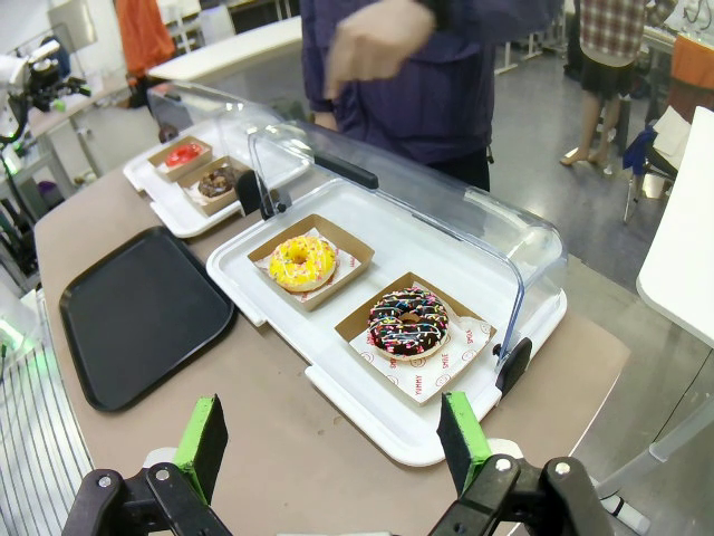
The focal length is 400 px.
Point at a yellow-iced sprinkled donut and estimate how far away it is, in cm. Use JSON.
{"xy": [304, 261], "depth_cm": 57.7}
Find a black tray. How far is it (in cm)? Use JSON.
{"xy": [145, 309], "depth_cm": 57.4}
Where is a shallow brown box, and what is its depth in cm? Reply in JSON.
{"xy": [328, 229], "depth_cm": 61.4}
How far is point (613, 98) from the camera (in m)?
1.857
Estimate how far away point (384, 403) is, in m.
0.428
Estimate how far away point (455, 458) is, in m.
0.126
